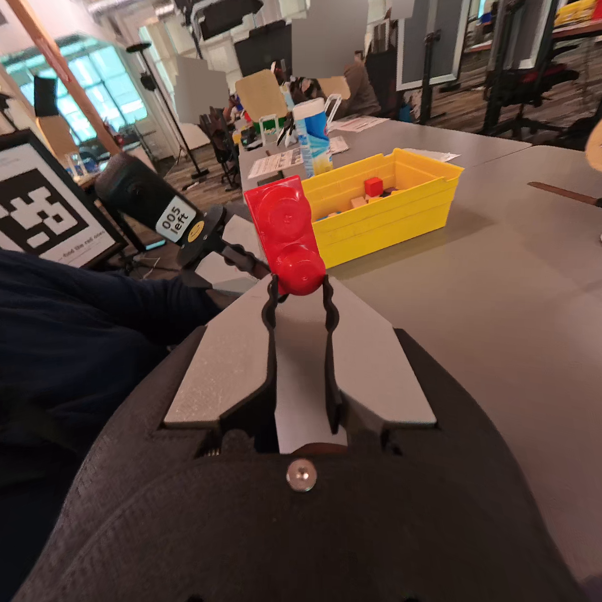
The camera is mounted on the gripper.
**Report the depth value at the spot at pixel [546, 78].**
The depth is 198.5 cm.

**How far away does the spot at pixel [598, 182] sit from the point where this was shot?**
That's 45.6 cm.

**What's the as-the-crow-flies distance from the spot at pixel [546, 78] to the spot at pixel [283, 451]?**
I get 322.4 cm.

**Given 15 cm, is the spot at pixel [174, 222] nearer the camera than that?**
Nope.

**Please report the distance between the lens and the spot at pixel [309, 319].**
Its depth is about 39.0 cm.

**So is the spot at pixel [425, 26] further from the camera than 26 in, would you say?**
Yep.

